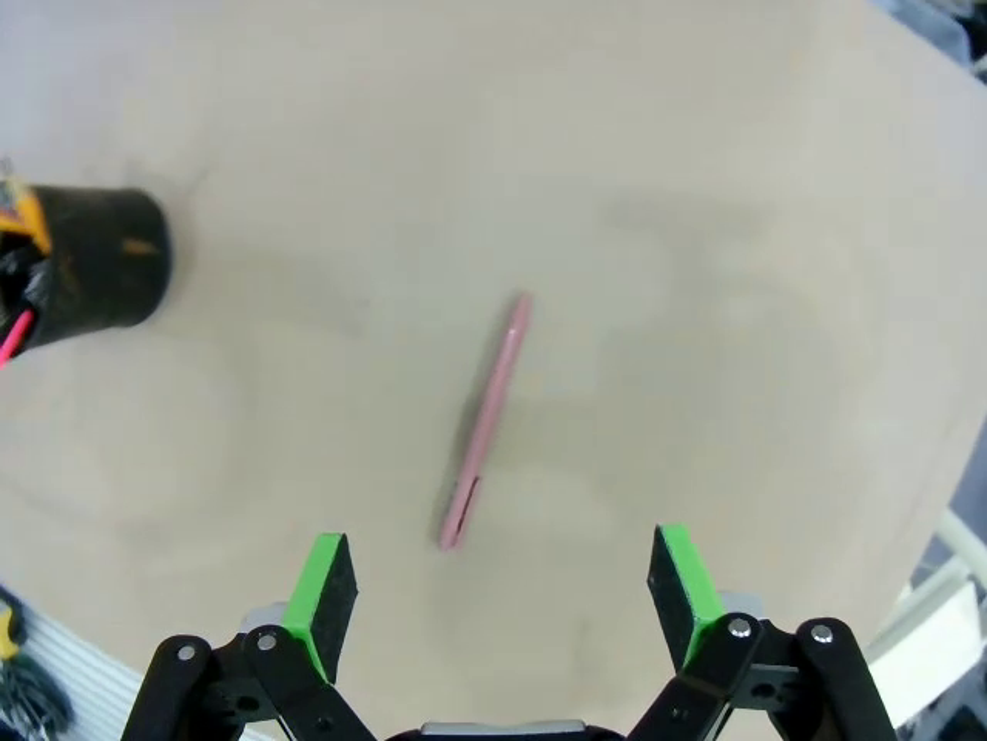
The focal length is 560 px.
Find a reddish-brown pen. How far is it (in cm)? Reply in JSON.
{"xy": [486, 420], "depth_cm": 27.3}
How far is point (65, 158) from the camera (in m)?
0.261
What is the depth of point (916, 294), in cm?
24.8
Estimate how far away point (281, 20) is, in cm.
23.9
